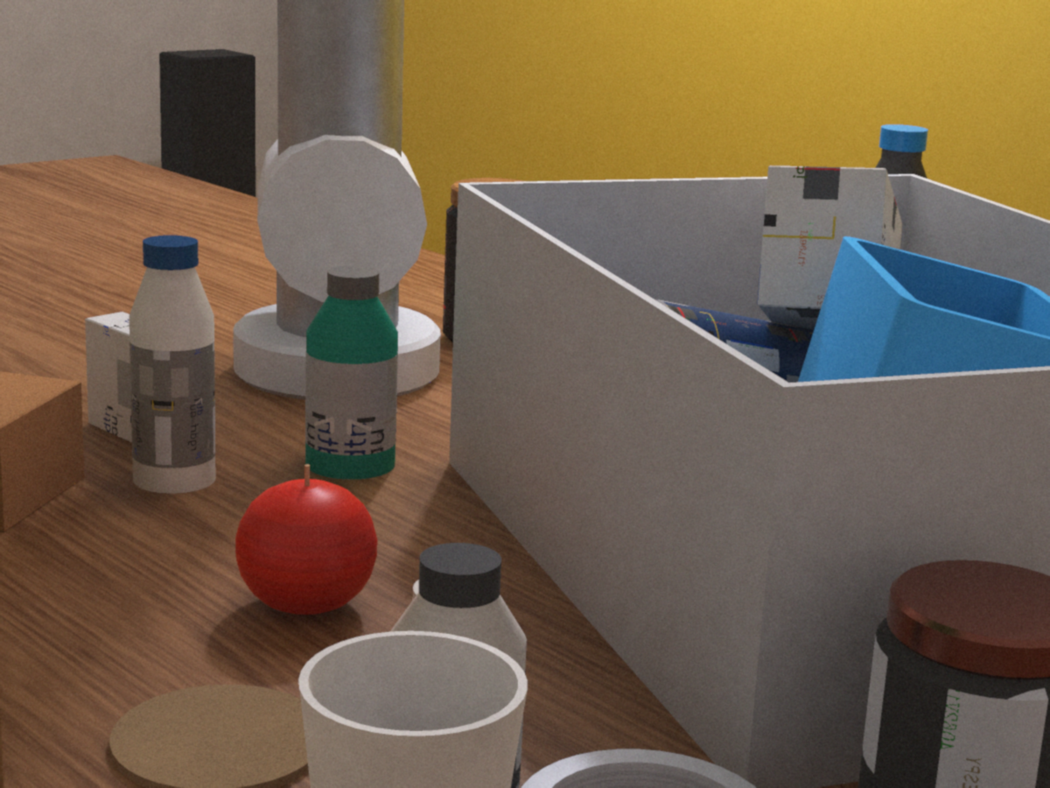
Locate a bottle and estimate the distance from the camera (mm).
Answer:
[172, 371], 951 mm

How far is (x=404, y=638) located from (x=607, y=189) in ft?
1.614

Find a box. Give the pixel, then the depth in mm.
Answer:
(817, 233), 897 mm

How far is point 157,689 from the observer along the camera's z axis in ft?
2.453

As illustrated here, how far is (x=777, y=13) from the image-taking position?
5.174ft

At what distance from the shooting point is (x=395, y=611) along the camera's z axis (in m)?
0.835

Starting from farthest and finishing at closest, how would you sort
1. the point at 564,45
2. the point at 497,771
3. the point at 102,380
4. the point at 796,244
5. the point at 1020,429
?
the point at 564,45 → the point at 102,380 → the point at 796,244 → the point at 1020,429 → the point at 497,771

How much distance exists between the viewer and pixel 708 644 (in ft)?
2.319

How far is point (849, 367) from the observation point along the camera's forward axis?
0.776 m

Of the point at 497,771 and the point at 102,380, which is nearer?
the point at 497,771

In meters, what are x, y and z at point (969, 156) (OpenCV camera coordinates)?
(0.373, -0.199, 1.452)

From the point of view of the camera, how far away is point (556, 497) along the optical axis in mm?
868

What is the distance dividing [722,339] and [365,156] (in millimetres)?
313

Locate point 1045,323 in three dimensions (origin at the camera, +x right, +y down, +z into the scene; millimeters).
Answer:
(248, -34, 823)

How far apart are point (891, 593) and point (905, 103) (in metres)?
0.943

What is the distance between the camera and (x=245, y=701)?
0.732 m

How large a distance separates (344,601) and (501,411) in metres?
0.170

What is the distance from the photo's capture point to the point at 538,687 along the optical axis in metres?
0.765

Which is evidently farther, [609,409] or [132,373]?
[132,373]
